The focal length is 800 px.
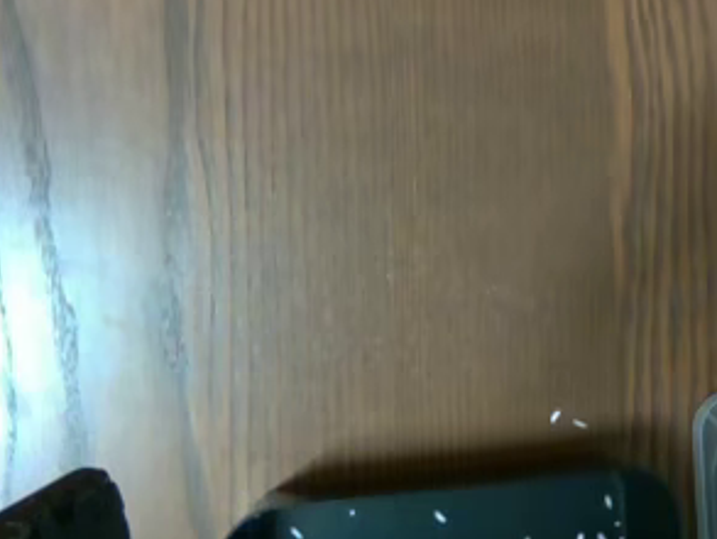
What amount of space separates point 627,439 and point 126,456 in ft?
0.72

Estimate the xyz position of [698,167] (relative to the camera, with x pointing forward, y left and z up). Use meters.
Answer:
(0.358, -0.162, 0.048)

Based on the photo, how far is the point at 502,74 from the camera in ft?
1.15

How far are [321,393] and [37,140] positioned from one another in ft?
0.51

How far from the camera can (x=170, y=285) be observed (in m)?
0.35

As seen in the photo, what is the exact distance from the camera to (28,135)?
13.45 inches

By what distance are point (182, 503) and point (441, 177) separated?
0.18 meters

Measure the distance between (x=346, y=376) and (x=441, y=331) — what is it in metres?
0.05

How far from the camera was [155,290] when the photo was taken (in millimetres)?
348

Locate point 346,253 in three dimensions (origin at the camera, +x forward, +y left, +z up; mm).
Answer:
(351, 4, 7)

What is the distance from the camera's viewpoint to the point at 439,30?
347 millimetres

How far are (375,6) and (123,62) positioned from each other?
108 millimetres

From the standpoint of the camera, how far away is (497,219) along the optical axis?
0.35m

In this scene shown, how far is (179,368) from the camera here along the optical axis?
1.147 feet

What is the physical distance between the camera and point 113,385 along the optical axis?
0.35m

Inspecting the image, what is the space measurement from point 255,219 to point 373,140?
6.0 centimetres

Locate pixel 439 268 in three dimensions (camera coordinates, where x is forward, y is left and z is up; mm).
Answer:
(354, -37, 1)

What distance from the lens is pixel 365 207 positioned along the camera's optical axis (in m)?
0.35
